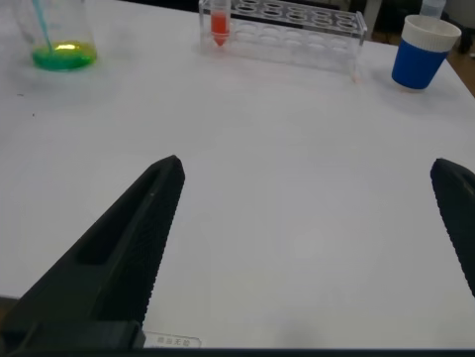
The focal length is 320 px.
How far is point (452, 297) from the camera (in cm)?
25.5
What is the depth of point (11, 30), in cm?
46.2
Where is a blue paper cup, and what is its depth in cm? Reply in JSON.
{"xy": [429, 35], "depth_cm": 43.0}
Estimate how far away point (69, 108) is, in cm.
35.6
